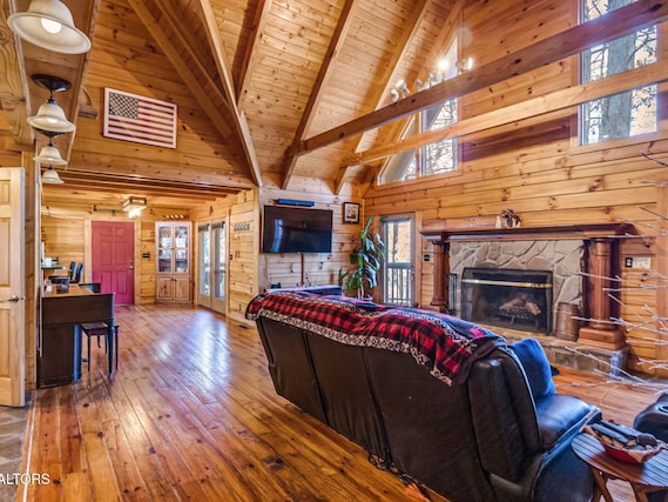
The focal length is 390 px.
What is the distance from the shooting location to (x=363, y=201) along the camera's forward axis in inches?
299

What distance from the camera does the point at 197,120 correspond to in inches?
228

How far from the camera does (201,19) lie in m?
4.47

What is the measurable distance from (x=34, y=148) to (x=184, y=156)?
92.6 inches

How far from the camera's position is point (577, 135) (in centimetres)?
473

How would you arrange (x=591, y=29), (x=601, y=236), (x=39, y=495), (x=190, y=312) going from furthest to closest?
(x=190, y=312)
(x=601, y=236)
(x=591, y=29)
(x=39, y=495)

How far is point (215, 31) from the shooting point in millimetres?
4534

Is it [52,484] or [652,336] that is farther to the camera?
[652,336]

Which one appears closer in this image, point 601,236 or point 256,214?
point 601,236

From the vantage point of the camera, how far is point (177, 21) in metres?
4.76

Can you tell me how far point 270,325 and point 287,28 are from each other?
13.1ft

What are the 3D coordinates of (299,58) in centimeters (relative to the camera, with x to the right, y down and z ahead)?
(-48, -269, 538)

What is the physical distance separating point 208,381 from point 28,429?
4.84 feet

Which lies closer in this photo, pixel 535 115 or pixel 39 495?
pixel 39 495

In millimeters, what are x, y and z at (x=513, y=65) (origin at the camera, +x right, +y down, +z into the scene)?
(1595, -1652, 3504)

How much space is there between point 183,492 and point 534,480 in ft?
6.10

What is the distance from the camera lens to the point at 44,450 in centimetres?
257

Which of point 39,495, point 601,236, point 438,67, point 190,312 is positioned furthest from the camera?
point 190,312

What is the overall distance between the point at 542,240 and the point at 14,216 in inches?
219

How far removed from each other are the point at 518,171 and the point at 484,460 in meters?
4.32

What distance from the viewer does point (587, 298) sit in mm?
4530

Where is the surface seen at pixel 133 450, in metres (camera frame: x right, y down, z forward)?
(-1.38, 1.37, 2.61)

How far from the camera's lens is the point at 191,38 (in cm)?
489
